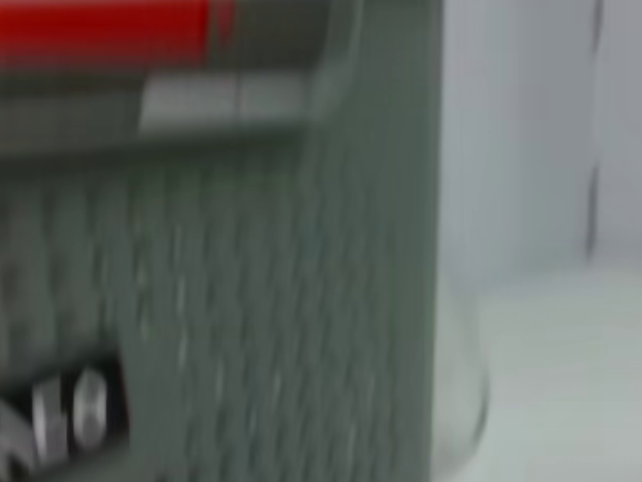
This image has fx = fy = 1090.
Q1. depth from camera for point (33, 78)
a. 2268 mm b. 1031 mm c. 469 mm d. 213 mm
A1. c

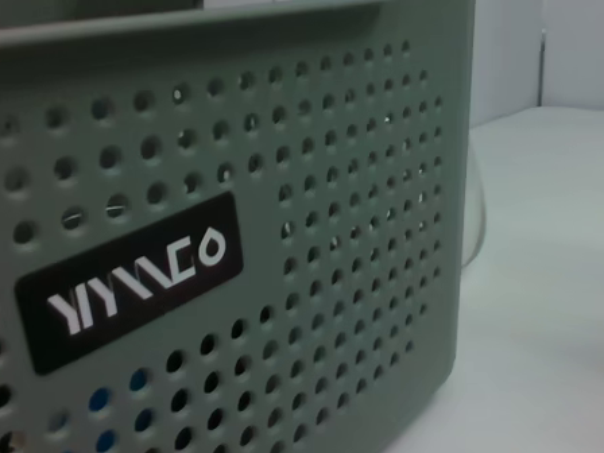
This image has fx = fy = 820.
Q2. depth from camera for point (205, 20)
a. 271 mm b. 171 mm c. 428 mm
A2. b

